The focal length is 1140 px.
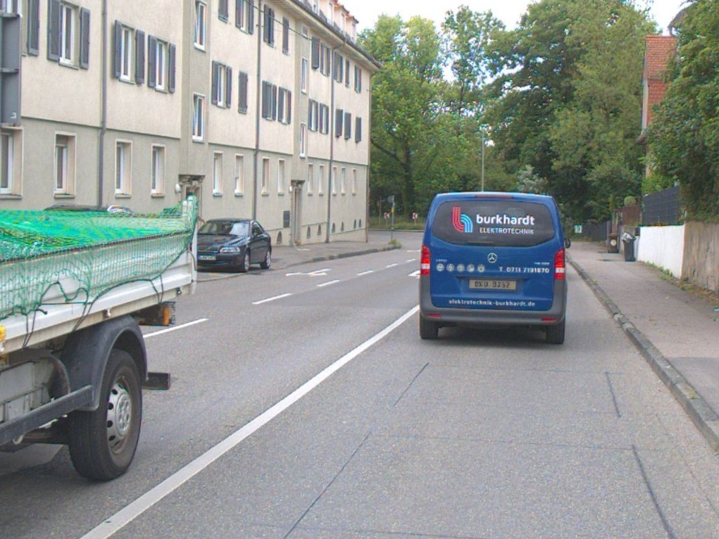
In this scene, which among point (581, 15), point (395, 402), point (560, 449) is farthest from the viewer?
point (581, 15)

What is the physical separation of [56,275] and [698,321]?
13842mm

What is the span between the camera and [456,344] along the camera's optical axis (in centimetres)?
1402

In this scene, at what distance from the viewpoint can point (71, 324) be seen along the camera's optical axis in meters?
5.80

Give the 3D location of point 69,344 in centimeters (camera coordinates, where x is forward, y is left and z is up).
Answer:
(636, 161, -40)

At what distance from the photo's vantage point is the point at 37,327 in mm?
5375

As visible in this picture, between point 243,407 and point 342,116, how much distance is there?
5385 centimetres

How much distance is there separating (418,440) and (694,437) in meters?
2.05

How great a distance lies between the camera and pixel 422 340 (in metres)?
14.4

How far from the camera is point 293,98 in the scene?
51.1m

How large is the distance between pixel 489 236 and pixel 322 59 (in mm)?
46346

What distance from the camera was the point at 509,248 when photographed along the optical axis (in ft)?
44.3

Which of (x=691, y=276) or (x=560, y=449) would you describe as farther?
(x=691, y=276)

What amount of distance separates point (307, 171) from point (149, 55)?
2166 centimetres

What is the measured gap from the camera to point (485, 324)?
44.9 feet

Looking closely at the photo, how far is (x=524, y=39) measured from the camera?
7582 cm

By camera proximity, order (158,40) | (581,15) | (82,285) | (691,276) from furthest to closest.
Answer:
(581,15) > (158,40) > (691,276) > (82,285)

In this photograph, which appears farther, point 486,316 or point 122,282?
point 486,316

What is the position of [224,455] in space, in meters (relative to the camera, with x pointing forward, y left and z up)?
(7.37, 0.87, -1.14)

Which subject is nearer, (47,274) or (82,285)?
(47,274)

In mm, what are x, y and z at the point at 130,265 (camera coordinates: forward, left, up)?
(6595, 1327, 22)

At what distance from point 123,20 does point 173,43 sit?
427cm

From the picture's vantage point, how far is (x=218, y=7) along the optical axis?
38.9m
